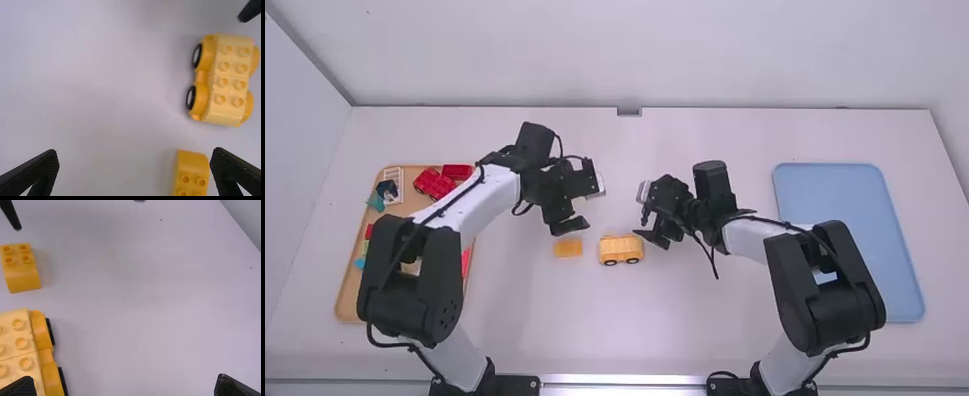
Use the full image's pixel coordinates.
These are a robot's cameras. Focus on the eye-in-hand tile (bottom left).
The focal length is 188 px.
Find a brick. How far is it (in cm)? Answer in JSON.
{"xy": [20, 272], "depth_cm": 19.0}
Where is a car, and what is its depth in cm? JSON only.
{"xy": [18, 358], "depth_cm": 13.3}
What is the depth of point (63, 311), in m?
0.20
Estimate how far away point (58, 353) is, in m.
0.18
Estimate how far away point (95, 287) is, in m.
0.23
